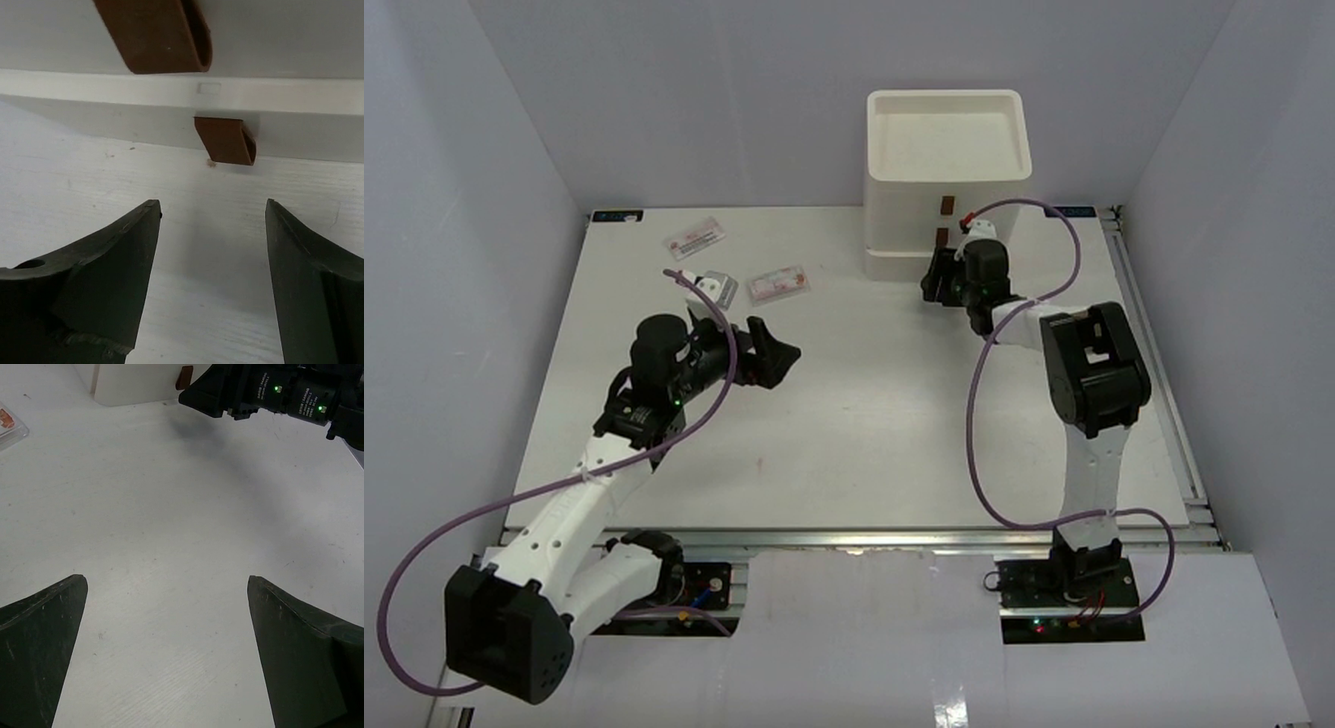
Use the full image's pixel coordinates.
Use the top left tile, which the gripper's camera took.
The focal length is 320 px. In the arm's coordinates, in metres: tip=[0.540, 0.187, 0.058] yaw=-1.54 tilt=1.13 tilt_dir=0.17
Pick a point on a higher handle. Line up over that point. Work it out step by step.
Higher handle: at (152, 19)
Going straight down, the gripper lands at: (230, 215)
Error right in the picture ≈ 0.016 m (measured in the arm's xy plane; from this camera angle, the point appears left of the landing spot)
Error up in the picture ≈ 0.031 m
Picture right, in the arm's axes = (cos(yaw), sin(yaw)) = (cos(-1.54), sin(-1.54)) = (0.031, -1.000)
Picture up, in the arm's axes = (-sin(yaw), cos(yaw)) = (1.000, 0.031)
Move = error right × picture right + error up × picture up = 0.016 × (0.031, -1.000) + 0.031 × (1.000, 0.031) = (0.031, -0.015) m
Target = tip + move = (0.540, 0.187) + (0.031, -0.015) = (0.571, 0.172) m
Distance to move = √(0.031² + (-0.015)²) = 0.034 m
Lined up before the move (within 0.02 m)? 0.034 ≥ 0.02, so no
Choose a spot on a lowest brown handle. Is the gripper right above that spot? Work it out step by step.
Lowest brown handle: at (225, 139)
Going straight down, the gripper lands at: (230, 215)
Error right in the picture ≈ 0.012 m
Error up in the picture ≈ 0.027 m
Picture right, in the arm's axes = (cos(yaw), sin(yaw)) = (cos(-1.54), sin(-1.54)) = (0.031, -1.000)
Picture up, in the arm's axes = (-sin(yaw), cos(yaw)) = (1.000, 0.031)
Move = error right × picture right + error up × picture up = 0.012 × (0.031, -1.000) + 0.027 × (1.000, 0.031) = (0.027, -0.011) m
Target = tip + move = (0.540, 0.187) + (0.027, -0.011) = (0.567, 0.176) m
Distance to move = √(0.027² + (-0.011)²) = 0.029 m
Lined up (within 0.02 m)? 0.029 ≥ 0.02, so no
